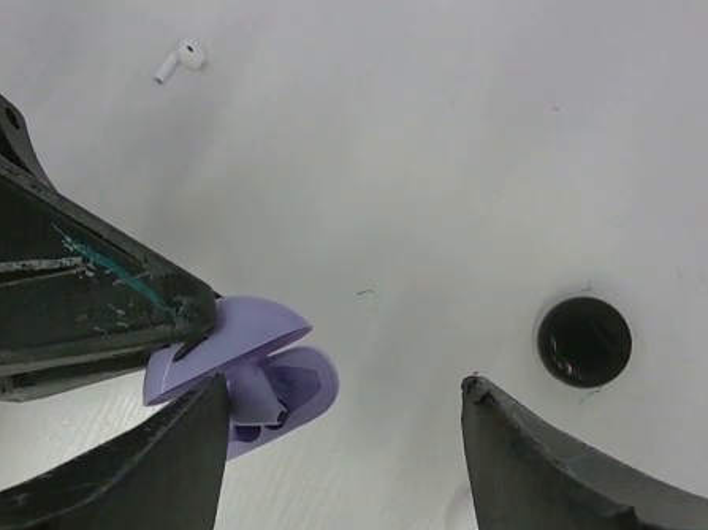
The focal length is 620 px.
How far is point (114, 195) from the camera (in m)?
0.342
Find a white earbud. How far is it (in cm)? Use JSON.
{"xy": [189, 54], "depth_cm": 34.7}
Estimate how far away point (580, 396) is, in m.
0.339
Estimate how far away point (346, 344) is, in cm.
33.7
